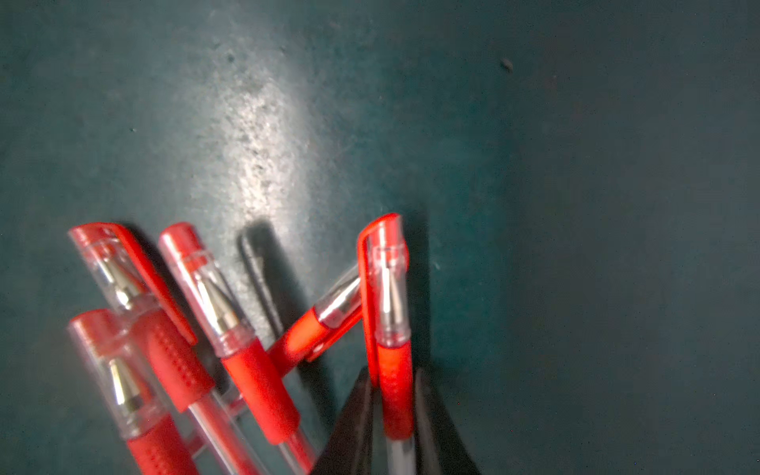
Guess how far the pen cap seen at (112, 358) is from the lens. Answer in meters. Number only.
0.081

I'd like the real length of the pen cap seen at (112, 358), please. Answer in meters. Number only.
0.038

